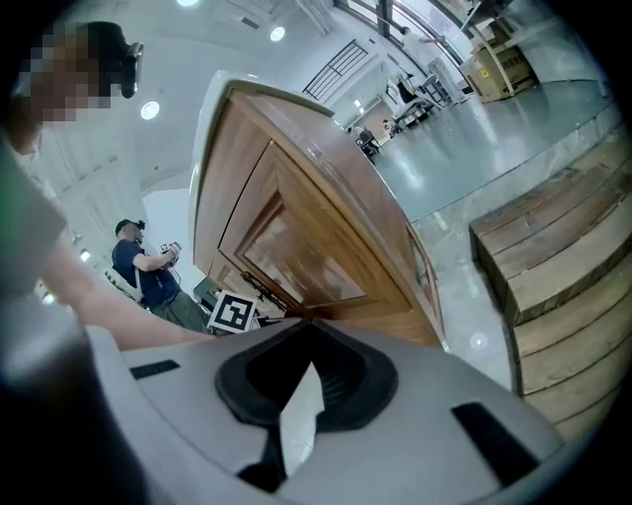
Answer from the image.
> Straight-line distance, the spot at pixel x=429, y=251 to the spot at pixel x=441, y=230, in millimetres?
That's roughly 101 mm.
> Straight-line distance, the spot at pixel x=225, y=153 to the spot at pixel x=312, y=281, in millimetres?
That's roughly 226 mm.
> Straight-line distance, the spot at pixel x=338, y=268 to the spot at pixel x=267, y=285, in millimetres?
That's roughly 188 mm.
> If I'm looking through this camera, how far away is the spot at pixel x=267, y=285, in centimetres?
Close to 32.1 cm.
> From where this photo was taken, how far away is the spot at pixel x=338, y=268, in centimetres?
The camera is 20.6 cm from the spot at pixel x=338, y=268.
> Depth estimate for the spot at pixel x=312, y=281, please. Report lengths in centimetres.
Somewhere near 25.3 cm.
